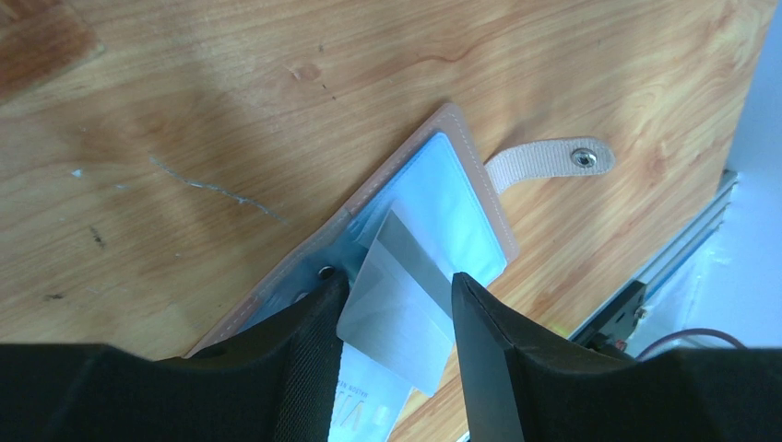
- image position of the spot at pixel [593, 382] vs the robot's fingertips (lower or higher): Lower
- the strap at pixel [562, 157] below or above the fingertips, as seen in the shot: Above
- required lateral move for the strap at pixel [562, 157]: Right
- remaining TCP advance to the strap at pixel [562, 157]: 0.055 metres
